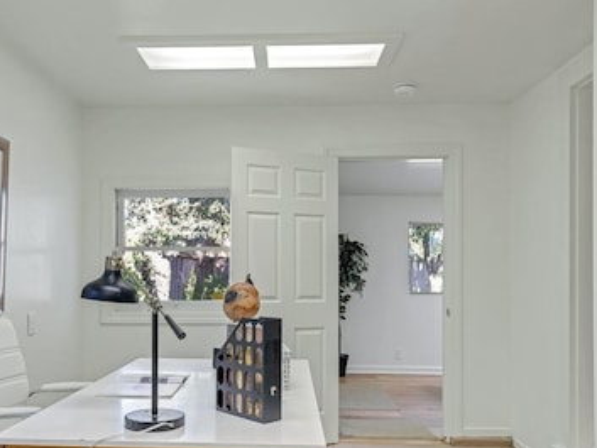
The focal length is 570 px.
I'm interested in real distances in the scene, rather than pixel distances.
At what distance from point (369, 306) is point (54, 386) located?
17.1 ft

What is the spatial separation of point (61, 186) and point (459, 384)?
9.86 ft

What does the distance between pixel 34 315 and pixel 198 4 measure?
1916mm

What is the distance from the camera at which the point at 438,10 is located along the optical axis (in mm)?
2748

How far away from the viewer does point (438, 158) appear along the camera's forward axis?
163 inches

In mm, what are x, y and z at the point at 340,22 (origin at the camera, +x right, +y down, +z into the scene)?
(192, -948, 2830)

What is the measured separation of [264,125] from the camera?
13.5 ft

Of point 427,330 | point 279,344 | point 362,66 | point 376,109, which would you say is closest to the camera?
point 279,344

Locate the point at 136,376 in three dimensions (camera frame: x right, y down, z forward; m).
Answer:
(-0.69, 0.65, 2.33)

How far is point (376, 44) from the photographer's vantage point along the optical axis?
3.17 meters

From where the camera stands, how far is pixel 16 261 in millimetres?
2941

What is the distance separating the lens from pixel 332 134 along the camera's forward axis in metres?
4.12

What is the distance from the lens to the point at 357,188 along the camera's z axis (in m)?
6.77

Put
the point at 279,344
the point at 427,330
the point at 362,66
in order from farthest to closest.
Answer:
the point at 427,330 > the point at 362,66 > the point at 279,344

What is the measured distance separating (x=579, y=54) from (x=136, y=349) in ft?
10.7

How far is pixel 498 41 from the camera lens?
3.11 metres

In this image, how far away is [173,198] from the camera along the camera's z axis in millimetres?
4144

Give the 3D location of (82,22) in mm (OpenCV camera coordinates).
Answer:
(-1044, -959, 2758)

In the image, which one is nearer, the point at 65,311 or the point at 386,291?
the point at 65,311

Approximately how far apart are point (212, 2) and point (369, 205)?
487 cm

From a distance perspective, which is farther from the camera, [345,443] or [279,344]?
[345,443]

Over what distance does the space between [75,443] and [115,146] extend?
2.96 meters
